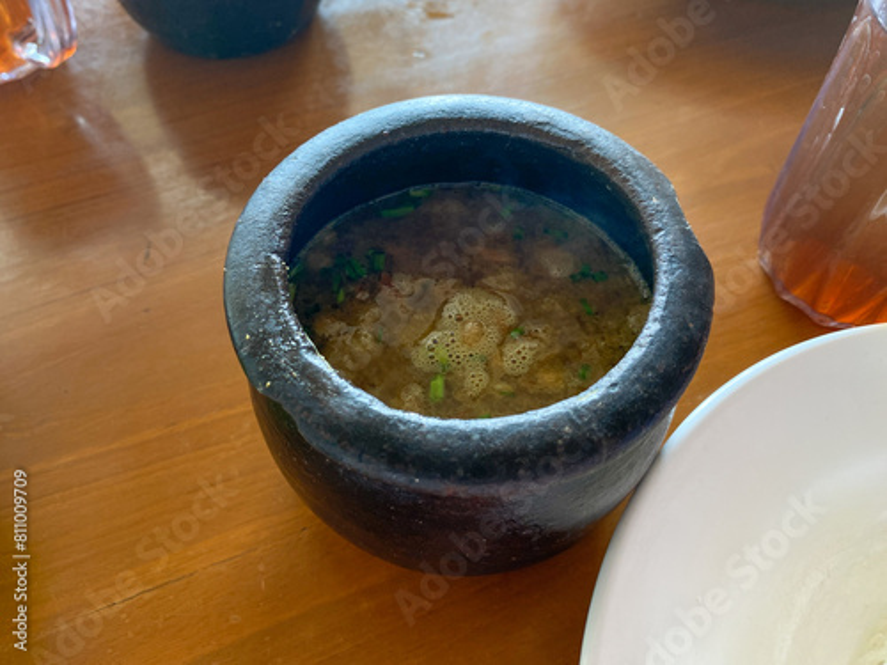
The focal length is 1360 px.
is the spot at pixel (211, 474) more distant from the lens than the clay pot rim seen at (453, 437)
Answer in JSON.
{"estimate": true}

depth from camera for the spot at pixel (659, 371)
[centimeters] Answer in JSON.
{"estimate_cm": 36.0}

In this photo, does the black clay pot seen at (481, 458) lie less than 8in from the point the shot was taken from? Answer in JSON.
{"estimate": false}

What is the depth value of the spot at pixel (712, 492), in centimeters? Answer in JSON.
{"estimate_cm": 41.7}

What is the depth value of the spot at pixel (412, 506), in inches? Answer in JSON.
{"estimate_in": 14.1}

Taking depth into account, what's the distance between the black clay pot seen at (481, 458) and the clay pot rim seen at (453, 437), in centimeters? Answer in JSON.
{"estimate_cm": 0.9}

